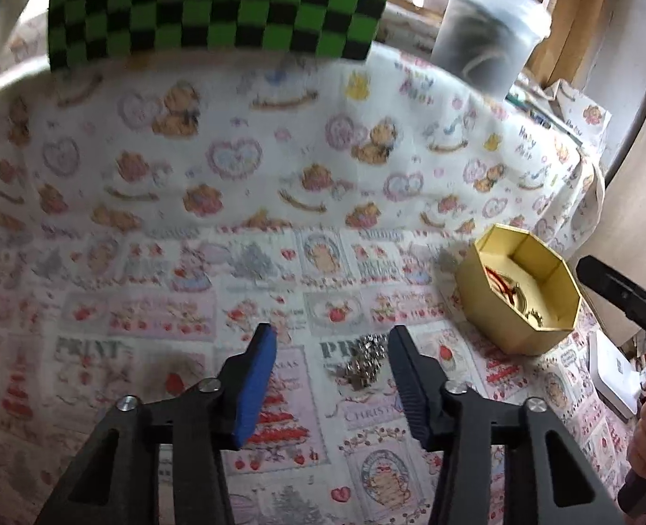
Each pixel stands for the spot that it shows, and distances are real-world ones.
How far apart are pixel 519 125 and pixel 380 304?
19.5cm

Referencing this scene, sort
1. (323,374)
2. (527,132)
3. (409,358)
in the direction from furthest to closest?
(527,132)
(323,374)
(409,358)

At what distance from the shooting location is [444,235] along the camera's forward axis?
0.906 ft

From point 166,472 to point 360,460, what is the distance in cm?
10.3

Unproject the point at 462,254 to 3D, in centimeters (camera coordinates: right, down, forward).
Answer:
(14.1, -0.8, 26.8)

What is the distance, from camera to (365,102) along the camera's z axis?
159 millimetres

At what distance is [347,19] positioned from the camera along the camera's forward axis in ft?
0.33

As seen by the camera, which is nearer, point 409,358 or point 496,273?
point 409,358

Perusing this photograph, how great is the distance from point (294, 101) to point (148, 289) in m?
0.15

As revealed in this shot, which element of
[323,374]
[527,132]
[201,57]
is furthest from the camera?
[527,132]

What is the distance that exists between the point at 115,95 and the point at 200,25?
70mm

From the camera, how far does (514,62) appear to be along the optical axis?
0.502 ft

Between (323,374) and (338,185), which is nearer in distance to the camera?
(323,374)

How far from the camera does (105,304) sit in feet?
0.48

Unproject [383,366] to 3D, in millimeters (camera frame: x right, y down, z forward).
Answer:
(38, 66, 172)

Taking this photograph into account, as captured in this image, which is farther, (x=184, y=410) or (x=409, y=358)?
(x=409, y=358)

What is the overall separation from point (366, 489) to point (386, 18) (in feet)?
1.18

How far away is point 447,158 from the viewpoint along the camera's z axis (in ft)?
0.68

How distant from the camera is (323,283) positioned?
8.05 inches

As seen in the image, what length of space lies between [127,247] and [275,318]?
0.12 metres

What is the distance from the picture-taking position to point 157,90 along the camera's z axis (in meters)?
0.12

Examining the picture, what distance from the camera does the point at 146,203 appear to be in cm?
18.0

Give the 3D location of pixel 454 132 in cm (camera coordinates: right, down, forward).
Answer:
(10.0, -9.9, 18.8)
